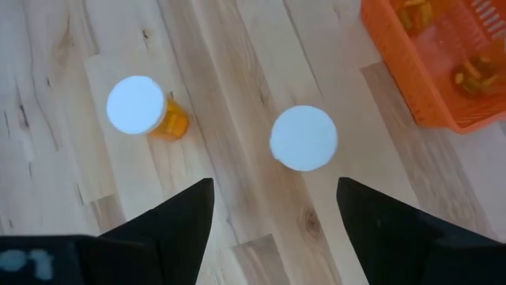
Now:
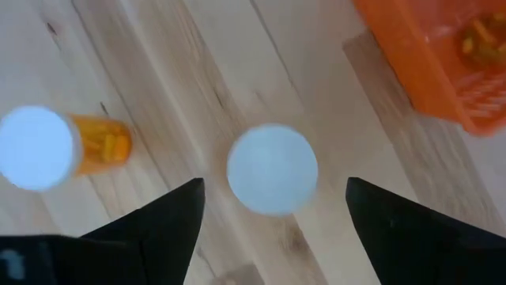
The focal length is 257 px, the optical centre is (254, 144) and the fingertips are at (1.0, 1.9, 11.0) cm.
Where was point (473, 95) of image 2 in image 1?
[463, 113]
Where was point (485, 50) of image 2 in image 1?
[474, 83]
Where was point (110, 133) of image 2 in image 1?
[174, 113]
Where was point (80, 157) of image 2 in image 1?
[163, 117]
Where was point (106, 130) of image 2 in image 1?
[172, 110]
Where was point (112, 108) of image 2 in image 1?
[178, 97]
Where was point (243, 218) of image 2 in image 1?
[268, 195]
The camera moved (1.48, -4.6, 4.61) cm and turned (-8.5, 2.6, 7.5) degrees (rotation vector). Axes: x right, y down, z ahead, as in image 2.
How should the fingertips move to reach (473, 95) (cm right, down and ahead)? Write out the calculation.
Match in image 1: (463, 113)
Lens distortion: small
Corrected for the turn = (463, 113) rotated by (8.5, -2.6, -7.5) degrees = (443, 49)
Disparity in y = 49 - 95 = -46 px
Pixels from centre = 49 - 144 = -95 px
Depth = (focal length × move down - pixels from centre × move ahead) / disparity = (257 × (-4.6) - (-95) × 4.61) / (-46) = (-1182.2 - (-437.95)) / (-46) = -744.25 / (-46) = 16.2 cm
Right of the camera ≈ 14.0 cm
Down from the camera ≈ -3.1 cm
From the fingertips = (right, down, depth) - fingertips = (14.0, -3.1, 16.2) - (1.0, 1.9, 11.0) = (13.0, -5.0, 5.2) cm
Between the fingers? no
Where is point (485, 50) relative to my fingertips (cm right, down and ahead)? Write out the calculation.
Match in image 1: (474, 83)
Lens distortion: small
Corrected for the turn = (474, 83) rotated by (8.5, -2.6, -7.5) degrees = (454, 16)
Disparity in y = 16 - 50 = -34 px
Pixels from centre = 16 - 144 = -128 px
Depth = (focal length × move down - pixels from centre × move ahead) / disparity = (257 × (-4.6) - (-128) × 4.61) / (-34) = (-1182.2 - (-590.08)) / (-34) = -592.12 / (-34) = 17.4 cm
Right of the camera ≈ 15.8 cm
Down from the camera ≈ -6.5 cm
From the fingertips = (right, down, depth) - fingertips = (15.8, -6.5, 17.4) - (1.0, 1.9, 11.0) = (14.8, -8.4, 6.4) cm
Between the fingers? no
